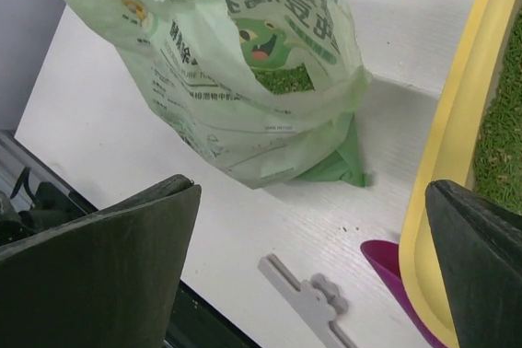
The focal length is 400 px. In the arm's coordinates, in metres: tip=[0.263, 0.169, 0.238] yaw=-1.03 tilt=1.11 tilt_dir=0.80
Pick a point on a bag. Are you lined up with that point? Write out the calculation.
Bag: pixel (224, 19)
Going straight down, the gripper lands at: (410, 195)
Offset right in the picture ≈ -0.061 m
Offset up in the picture ≈ 0.088 m
Picture right, in the arm's axes = (cos(yaw), sin(yaw)) = (cos(-1.03), sin(-1.03)) = (0.515, -0.857)
Picture up, in the arm's axes = (-sin(yaw), cos(yaw)) = (0.857, 0.515)
Move = offset right × picture right + offset up × picture up = -0.061 × (0.515, -0.857) + 0.088 × (0.857, 0.515) = (0.044, 0.098) m
Goal = tip + move = (0.263, 0.169) + (0.044, 0.098) = (0.307, 0.267) m
Length of the move = √(0.044² + 0.098²) = 0.107 m
Lined up (within 0.02 m)? 0.107 ≥ 0.02, so no
